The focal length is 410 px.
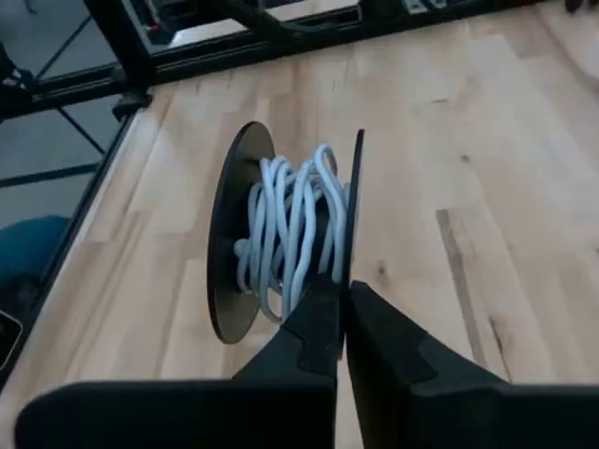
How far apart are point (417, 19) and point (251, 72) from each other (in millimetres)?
235

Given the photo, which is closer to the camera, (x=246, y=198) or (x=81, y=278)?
(x=246, y=198)

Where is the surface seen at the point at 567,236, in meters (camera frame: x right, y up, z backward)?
(0.198, -0.009, -0.295)

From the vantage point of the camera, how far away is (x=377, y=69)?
499 millimetres

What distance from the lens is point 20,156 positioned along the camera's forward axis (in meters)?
2.15

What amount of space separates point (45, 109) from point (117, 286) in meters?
0.45

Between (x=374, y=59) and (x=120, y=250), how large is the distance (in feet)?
1.25

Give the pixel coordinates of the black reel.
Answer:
(228, 250)

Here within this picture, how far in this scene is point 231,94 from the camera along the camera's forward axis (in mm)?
545

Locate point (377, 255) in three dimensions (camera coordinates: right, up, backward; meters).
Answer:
(0.063, -0.025, -0.325)

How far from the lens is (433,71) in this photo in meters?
0.47

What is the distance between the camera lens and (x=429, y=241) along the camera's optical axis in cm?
32.0

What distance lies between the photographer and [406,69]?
484mm

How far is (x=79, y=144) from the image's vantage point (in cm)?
208.5

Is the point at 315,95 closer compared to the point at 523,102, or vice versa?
the point at 523,102

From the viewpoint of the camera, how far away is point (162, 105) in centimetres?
57.0

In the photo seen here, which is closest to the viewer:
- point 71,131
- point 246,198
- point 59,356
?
point 246,198

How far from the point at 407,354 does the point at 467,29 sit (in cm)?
55.7
